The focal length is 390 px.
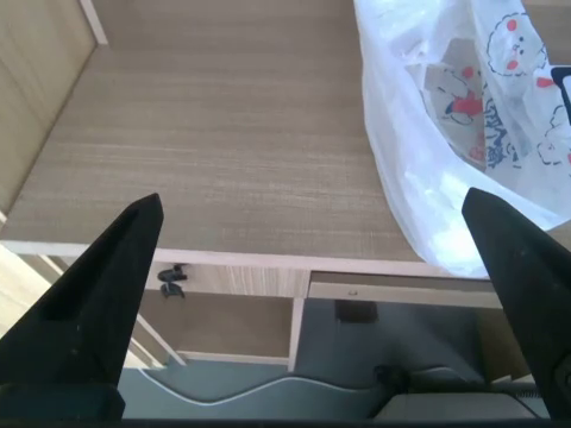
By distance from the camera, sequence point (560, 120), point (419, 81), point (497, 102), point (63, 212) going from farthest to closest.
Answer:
1. point (419, 81)
2. point (497, 102)
3. point (63, 212)
4. point (560, 120)

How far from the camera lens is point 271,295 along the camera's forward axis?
49.4 cm

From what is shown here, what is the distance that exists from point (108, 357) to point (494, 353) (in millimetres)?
1067

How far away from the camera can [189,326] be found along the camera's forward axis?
906mm

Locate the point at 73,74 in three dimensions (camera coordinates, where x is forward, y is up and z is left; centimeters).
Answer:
(50.2, 17.8, 27.1)

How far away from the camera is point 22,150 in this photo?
1.370 ft

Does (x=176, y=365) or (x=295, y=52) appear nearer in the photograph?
(x=295, y=52)

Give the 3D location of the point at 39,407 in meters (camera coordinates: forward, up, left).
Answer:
(0.064, -0.032, 0.041)

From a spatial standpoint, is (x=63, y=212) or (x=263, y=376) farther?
(x=263, y=376)

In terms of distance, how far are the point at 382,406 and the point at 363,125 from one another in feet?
2.407

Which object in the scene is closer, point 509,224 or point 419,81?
point 509,224

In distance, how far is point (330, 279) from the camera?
468mm

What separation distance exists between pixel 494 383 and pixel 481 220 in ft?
3.346

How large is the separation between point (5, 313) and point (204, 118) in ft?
1.480

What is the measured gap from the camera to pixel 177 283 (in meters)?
0.448

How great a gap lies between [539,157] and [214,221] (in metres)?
0.296

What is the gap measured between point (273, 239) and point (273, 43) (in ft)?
1.059

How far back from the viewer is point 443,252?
12.65 inches

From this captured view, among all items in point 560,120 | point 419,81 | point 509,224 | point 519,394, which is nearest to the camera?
point 509,224

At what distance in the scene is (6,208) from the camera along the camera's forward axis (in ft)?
1.302

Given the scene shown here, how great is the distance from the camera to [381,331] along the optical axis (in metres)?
1.035

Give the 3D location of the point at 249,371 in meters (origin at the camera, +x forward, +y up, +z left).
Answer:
(0.971, -0.388, 0.091)

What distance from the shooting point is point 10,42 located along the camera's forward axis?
0.393 m
